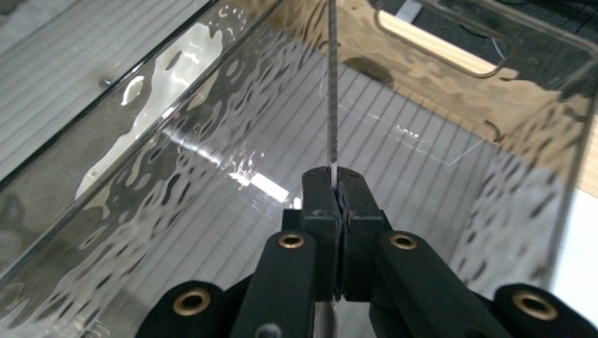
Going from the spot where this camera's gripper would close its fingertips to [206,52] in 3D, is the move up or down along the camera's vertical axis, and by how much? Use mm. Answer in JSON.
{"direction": "up", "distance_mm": 67}

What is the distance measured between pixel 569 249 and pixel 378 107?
14.7 cm

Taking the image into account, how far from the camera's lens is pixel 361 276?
0.078 metres

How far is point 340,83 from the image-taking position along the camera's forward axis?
0.225 meters

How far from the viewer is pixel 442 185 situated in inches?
7.81

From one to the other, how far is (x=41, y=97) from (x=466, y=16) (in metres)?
0.269

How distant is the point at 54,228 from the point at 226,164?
9.9cm

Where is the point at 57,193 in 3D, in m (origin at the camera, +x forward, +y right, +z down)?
(0.124, -0.099, 0.010)

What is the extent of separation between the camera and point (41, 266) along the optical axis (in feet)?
0.357

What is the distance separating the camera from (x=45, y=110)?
0.649 ft

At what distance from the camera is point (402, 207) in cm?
19.1

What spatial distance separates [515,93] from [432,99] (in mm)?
50

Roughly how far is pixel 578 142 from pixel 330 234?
5.16 inches

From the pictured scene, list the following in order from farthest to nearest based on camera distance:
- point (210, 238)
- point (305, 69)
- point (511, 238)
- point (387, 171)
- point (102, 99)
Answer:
point (305, 69)
point (387, 171)
point (210, 238)
point (511, 238)
point (102, 99)

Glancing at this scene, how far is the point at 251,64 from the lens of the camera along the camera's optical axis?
0.168m

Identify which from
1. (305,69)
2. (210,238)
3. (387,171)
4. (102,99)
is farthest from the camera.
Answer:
(305,69)

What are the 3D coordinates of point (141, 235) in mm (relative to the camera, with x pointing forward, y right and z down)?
(157, -81, 34)

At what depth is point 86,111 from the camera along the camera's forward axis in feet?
0.379

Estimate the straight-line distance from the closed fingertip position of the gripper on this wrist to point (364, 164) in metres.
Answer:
0.095

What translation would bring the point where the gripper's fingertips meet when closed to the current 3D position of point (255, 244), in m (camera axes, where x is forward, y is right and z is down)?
(0.063, -0.033, 0.037)

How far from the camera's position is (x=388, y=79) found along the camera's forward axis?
9.05 inches

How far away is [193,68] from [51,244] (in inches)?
3.86

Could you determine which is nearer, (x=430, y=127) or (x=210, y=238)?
(x=210, y=238)

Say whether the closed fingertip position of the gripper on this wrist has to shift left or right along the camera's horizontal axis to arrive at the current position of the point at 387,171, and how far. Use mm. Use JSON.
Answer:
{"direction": "right", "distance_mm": 49}

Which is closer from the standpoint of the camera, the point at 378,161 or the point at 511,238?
the point at 511,238

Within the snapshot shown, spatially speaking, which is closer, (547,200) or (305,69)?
(547,200)

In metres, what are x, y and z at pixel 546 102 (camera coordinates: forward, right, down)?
(0.181, 0.147, -0.040)
